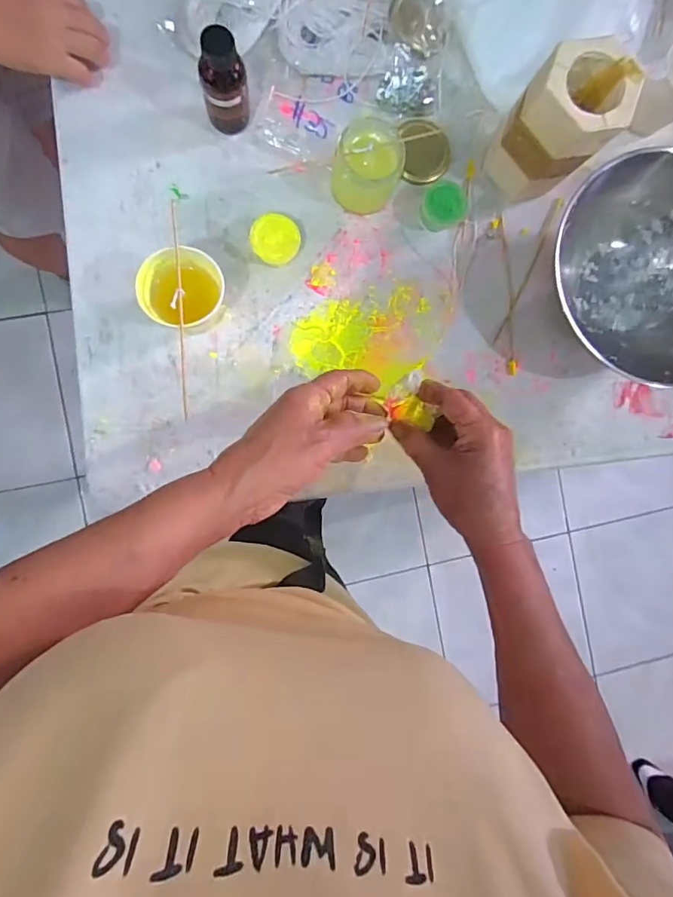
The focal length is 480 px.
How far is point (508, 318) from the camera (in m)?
0.558
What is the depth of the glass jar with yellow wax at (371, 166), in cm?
50.1
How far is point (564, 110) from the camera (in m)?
0.449
